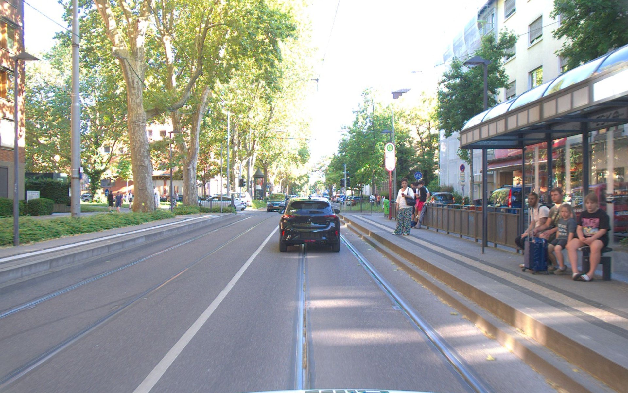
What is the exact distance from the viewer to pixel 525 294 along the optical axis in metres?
6.38

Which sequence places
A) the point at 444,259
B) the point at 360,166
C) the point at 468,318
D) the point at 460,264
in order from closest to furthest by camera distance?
the point at 468,318
the point at 460,264
the point at 444,259
the point at 360,166

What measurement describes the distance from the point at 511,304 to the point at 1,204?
3111 cm

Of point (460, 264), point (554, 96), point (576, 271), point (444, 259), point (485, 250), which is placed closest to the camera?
point (554, 96)

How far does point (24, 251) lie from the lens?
38.7ft

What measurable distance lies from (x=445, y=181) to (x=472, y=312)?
1695 inches

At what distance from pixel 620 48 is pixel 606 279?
11.2 feet

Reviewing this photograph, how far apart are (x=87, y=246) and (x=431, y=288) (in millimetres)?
8399

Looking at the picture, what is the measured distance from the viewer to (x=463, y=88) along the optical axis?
99.7 ft

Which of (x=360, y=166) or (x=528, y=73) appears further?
(x=360, y=166)

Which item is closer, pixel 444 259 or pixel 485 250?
pixel 444 259

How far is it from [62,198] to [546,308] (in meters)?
44.7

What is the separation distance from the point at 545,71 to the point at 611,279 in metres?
25.7

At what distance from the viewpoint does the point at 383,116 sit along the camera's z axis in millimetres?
62563

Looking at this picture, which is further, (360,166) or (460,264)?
(360,166)

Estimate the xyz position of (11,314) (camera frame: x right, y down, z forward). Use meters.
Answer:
(-4.11, 1.54, 7.06)

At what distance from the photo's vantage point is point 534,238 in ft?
27.8

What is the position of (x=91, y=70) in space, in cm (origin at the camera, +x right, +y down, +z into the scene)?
(-1644, -846, 3814)

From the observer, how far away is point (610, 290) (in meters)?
6.81

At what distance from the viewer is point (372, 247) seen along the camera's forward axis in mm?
15640

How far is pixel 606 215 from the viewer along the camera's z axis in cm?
791

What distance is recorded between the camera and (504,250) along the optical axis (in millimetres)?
12046

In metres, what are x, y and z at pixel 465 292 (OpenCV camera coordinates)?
(2.10, 1.36, 7.57)
